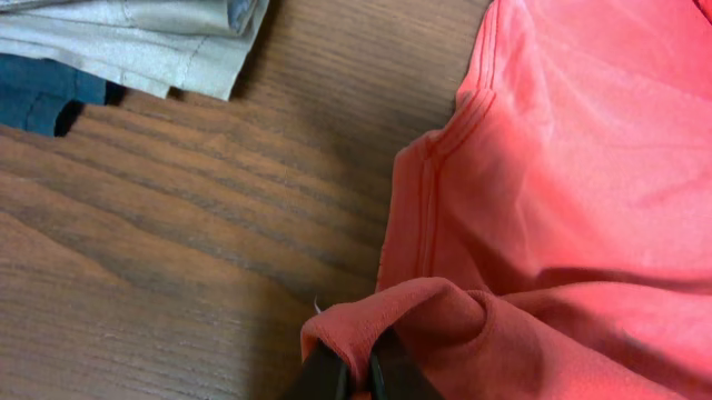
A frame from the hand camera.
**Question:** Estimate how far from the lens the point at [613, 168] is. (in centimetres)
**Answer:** Around 18.8 centimetres

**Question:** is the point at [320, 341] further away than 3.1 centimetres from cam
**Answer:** Yes

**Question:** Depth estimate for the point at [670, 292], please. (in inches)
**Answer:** Around 6.5 inches

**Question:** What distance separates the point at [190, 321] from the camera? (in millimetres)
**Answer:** Around 134 millimetres

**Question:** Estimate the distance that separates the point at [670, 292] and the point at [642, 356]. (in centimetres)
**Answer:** Around 3.3 centimetres

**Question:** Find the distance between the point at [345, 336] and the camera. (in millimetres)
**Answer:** Around 74 millimetres

